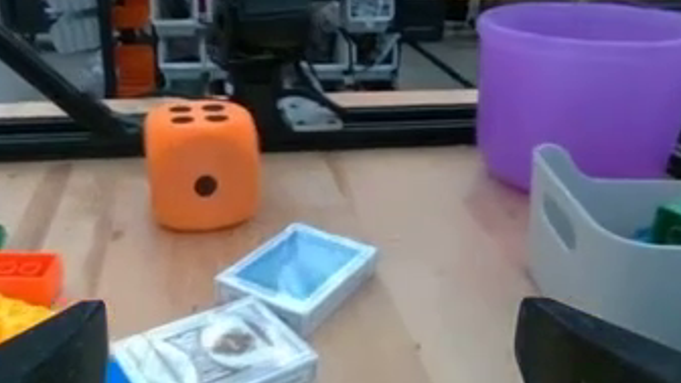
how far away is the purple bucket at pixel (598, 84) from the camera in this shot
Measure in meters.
0.506m
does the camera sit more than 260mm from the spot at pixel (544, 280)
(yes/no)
Yes
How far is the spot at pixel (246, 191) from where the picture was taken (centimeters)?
47.3cm
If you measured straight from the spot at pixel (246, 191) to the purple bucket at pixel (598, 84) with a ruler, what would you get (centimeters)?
26.7cm
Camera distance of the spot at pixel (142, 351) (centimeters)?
32.5cm
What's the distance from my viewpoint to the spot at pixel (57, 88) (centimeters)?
56.9cm
